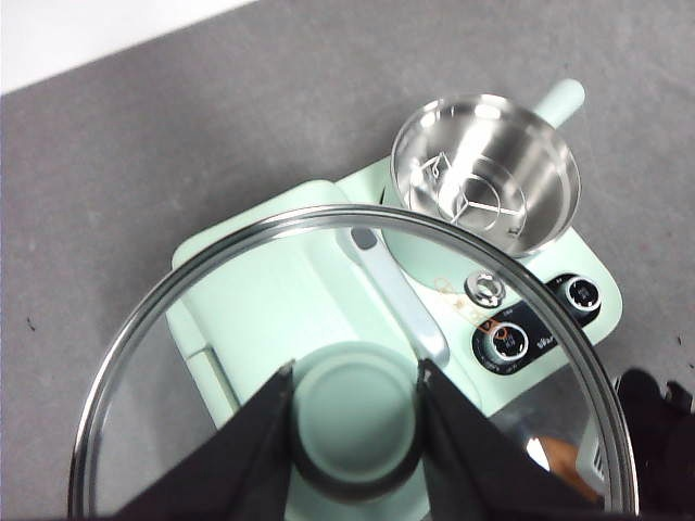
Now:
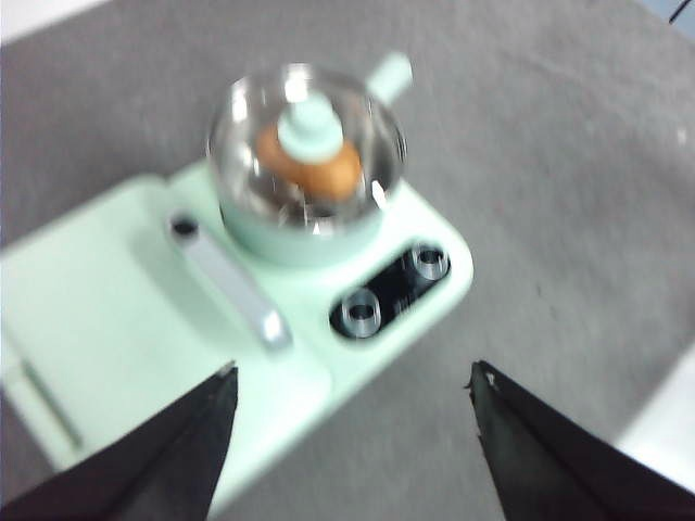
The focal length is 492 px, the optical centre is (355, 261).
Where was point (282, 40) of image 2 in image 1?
[440, 47]
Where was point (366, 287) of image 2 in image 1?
[513, 312]
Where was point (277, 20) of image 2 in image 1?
[436, 26]
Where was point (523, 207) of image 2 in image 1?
[670, 248]
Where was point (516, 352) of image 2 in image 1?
hidden
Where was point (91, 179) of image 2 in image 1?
[256, 168]
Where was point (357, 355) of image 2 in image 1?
[500, 378]
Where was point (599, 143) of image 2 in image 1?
out of view
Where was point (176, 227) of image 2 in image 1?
[357, 235]
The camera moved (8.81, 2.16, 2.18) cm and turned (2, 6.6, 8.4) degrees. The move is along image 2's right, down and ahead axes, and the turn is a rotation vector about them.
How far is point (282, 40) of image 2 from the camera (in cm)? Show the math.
Same point in image 1: (440, 47)
Lens distortion: small
Corrected for the turn = (440, 47) rotated by (-2, -6.6, -8.4) degrees = (352, 63)
Shift in x = 352 − 282 = 70 px
Pixels from centre = 352 − 355 = -3 px
Depth = (focal length × move right − pixels from centre × move ahead) ÷ shift = (492 × 8.81 − (-3) × 2.18) ÷ 70 = (4334.52 − (-6.54)) ÷ 70 = 4341.06 ÷ 70 = 62.0 cm
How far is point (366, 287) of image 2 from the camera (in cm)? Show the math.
Same point in image 1: (513, 312)
Lens distortion: small
Corrected for the turn = (513, 312) rotated by (-2, -6.6, -8.4) degrees = (460, 309)
Shift in x = 460 − 366 = 94 px
Pixels from centre = 460 − 355 = 105 px
Depth = (focal length × move right − pixels from centre × move ahead) ÷ shift = (492 × 8.81 − 105 × 2.18) ÷ 94 = (4334.52 − 228.9) ÷ 94 = 4105.62 ÷ 94 = 43.7 cm
